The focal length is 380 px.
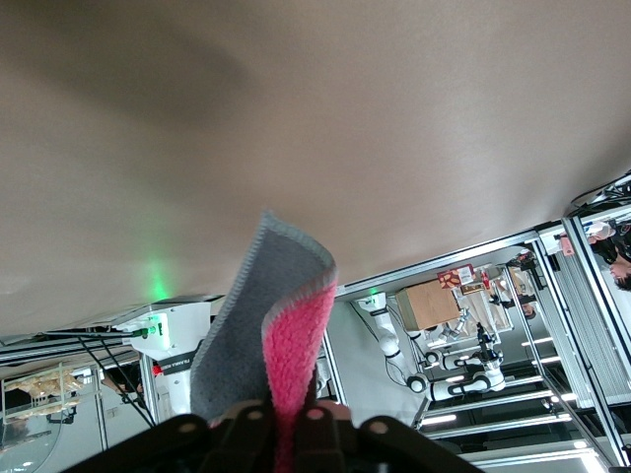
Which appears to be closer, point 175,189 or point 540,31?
point 540,31

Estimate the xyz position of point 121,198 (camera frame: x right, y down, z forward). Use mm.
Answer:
(-158, -34, 304)

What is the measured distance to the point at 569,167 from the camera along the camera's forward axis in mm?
609

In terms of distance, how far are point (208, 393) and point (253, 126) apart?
16.9cm

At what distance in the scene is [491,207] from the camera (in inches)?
30.09

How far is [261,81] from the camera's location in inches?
8.36

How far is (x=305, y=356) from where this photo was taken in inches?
5.27

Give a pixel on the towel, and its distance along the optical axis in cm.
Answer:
(266,335), 13.5 cm

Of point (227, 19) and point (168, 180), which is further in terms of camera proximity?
point (168, 180)

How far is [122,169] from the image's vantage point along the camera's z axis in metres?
0.264

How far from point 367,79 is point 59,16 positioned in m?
0.158

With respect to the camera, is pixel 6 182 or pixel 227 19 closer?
pixel 227 19

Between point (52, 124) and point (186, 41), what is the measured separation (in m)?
0.091

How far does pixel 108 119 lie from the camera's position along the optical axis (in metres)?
0.210

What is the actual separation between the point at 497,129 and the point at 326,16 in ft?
0.843

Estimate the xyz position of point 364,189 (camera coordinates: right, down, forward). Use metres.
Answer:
(0.053, -0.059, 0.445)

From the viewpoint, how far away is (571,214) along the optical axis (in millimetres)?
1189

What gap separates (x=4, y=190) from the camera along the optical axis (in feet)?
0.819
